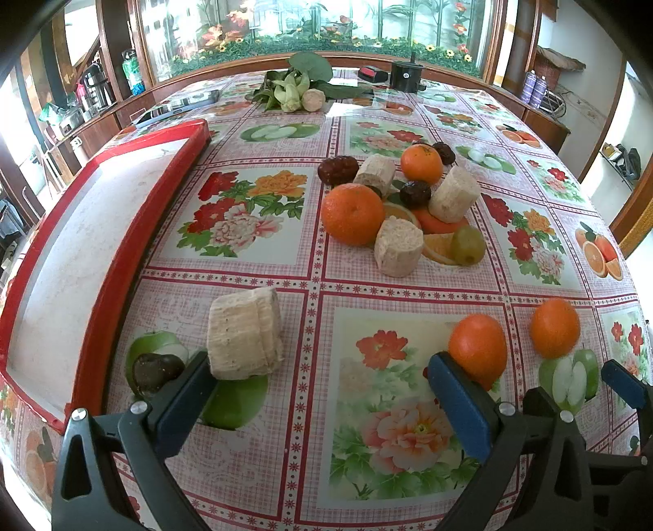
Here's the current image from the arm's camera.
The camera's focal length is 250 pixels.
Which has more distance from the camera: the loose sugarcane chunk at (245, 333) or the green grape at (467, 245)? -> The green grape
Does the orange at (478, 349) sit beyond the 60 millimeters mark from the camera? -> Yep
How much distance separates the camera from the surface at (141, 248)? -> 133 millimeters
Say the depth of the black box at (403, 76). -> 324 millimeters
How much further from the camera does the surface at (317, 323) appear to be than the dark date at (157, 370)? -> 37 millimeters
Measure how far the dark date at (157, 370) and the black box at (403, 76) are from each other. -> 523 millimeters
